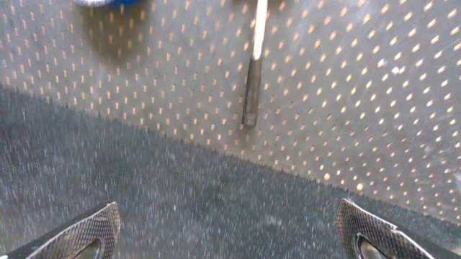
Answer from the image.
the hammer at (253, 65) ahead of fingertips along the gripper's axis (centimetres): 19.7
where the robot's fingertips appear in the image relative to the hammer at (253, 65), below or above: below
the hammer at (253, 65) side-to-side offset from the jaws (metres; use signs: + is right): +0.023
